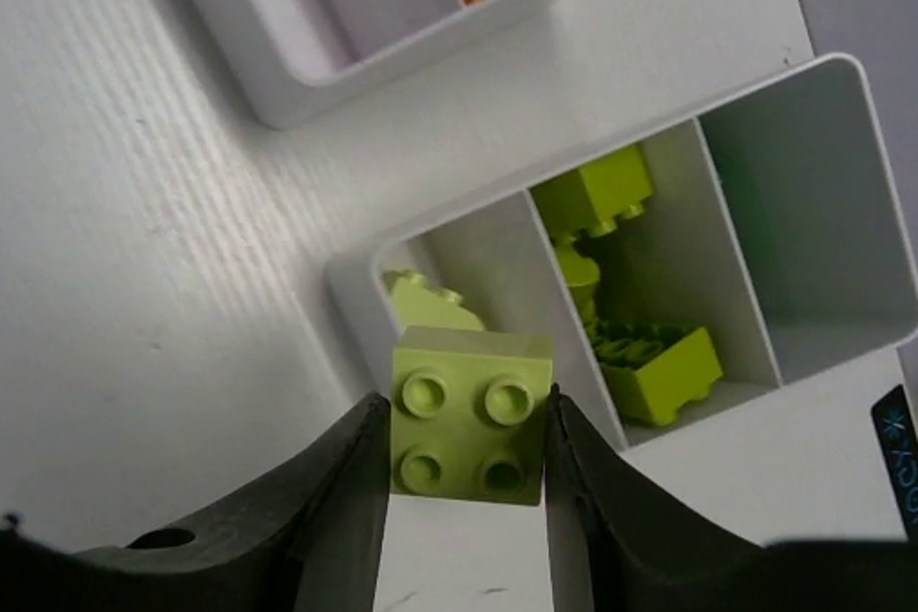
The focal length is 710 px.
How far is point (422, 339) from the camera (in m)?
0.147
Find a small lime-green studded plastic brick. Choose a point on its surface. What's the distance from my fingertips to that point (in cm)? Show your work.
Where the fingertips would meet: pixel (468, 410), depth ≈ 14.9 cm
Small lime-green studded plastic brick: pixel (468, 424), depth ≈ 14.1 cm
Forward = object depth - fingertip depth = 14.1 - 14.9 = -0.8 cm
Right of the fingertips ≈ 0.0 cm
Down from the fingertips ≈ 0.2 cm
Distance = √(forward² + right² + down²) = √((-0.8)² + 0.0² + 0.2²) = 0.8 cm
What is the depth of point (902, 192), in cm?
38.7
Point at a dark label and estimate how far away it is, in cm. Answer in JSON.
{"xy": [889, 411], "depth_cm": 43.4}
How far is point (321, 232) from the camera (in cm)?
27.6
